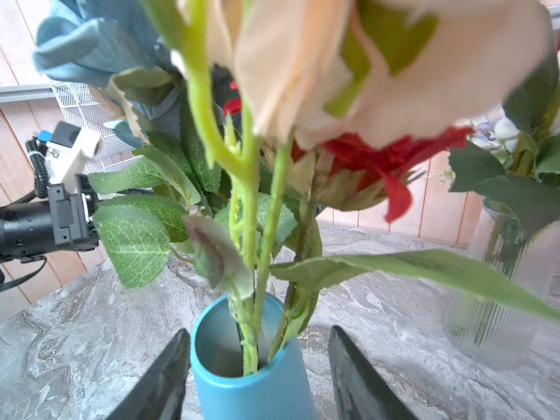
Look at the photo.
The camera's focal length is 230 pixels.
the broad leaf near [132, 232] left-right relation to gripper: left
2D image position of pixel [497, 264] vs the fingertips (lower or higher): higher
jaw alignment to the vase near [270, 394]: right by 0.9 centimetres; down by 6.3 centimetres
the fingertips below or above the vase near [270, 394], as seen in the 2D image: above
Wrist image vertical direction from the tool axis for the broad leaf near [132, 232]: up
